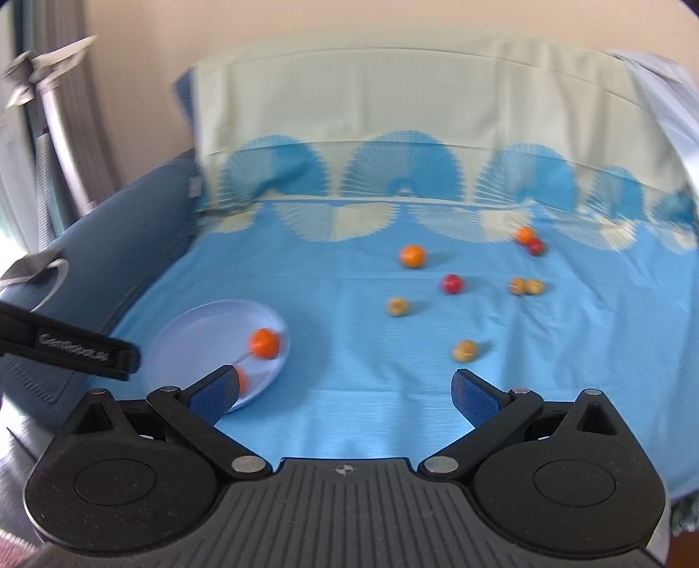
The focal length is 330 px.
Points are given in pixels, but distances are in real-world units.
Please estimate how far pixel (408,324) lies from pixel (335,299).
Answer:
118 mm.
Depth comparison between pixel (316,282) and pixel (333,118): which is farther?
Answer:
Pixel (333,118).
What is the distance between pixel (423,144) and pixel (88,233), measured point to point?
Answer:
689 mm.
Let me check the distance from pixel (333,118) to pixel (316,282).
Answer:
376 mm.
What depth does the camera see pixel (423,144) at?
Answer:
643 mm.
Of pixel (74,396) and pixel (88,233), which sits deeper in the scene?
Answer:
Pixel (88,233).
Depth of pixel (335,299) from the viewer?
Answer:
486 mm.
